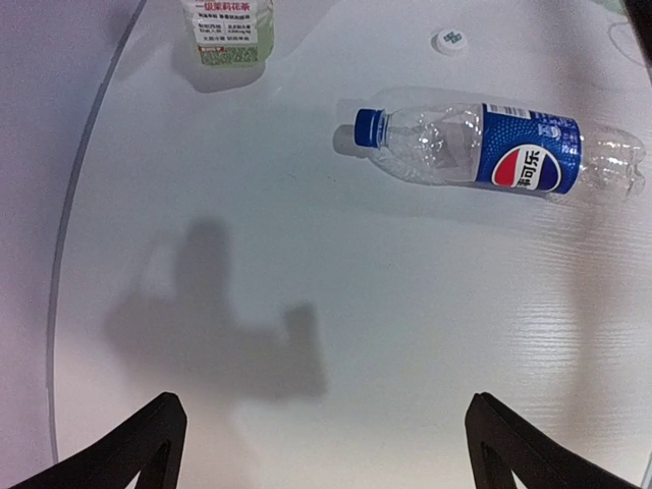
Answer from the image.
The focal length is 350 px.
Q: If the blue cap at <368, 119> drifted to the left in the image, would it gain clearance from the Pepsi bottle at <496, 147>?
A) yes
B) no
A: A) yes
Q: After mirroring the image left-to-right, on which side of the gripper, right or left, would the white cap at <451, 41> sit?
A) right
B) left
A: B) left
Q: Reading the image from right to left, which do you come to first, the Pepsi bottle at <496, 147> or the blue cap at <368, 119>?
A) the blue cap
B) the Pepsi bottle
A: B) the Pepsi bottle
